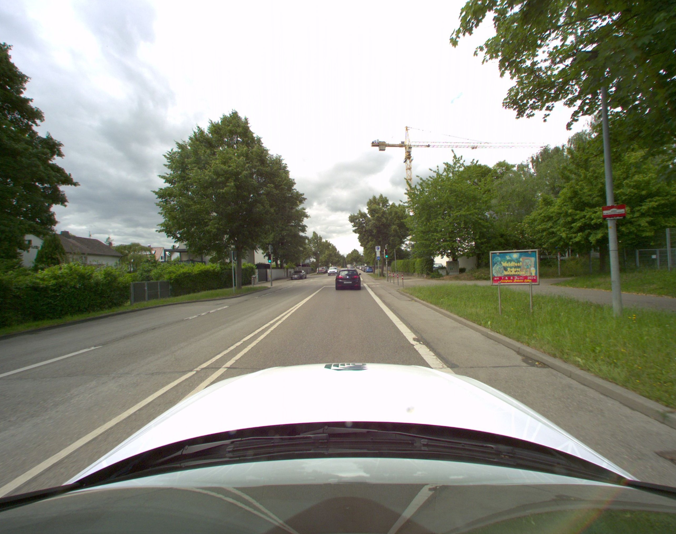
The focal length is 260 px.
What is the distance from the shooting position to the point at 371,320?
24.1ft

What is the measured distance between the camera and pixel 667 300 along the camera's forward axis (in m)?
9.18

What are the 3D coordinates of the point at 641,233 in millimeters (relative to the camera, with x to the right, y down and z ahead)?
(15325, -1664, 12676)

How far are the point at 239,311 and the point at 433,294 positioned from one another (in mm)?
7863

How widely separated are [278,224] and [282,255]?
2224cm

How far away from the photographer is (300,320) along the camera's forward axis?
7511 millimetres

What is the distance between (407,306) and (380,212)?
23287mm

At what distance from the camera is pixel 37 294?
42.4ft

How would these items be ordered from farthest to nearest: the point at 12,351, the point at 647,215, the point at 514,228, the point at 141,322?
the point at 514,228 → the point at 647,215 → the point at 141,322 → the point at 12,351

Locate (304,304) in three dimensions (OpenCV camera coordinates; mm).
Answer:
(-1398, 1555, 10805)

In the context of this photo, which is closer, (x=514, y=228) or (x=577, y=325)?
(x=577, y=325)

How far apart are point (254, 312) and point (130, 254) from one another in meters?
52.6

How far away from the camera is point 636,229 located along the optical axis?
1292cm

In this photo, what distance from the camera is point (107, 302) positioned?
16359 mm

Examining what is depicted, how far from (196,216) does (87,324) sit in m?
8.95

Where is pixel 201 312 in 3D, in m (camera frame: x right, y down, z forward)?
(-5.49, 1.82, 10.42)

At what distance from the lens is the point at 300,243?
4756 cm

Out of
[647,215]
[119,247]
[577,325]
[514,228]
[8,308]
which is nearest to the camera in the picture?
[577,325]

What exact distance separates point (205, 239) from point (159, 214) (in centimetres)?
414

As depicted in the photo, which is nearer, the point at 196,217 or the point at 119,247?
the point at 196,217

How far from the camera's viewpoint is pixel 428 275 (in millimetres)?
25367

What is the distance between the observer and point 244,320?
7821 millimetres

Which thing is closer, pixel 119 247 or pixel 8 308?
pixel 8 308
